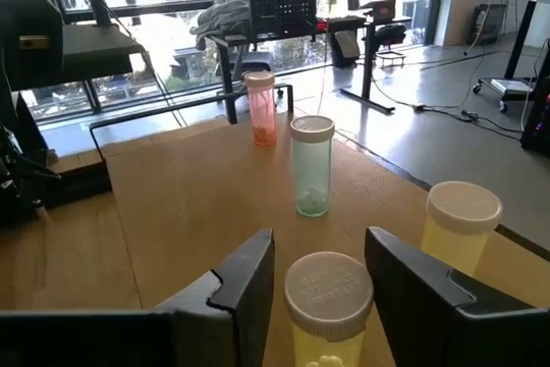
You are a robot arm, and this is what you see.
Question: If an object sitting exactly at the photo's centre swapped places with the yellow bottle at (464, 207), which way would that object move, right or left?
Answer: right

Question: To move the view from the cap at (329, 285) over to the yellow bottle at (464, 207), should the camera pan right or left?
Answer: right

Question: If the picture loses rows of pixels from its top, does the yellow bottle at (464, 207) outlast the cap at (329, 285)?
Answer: no

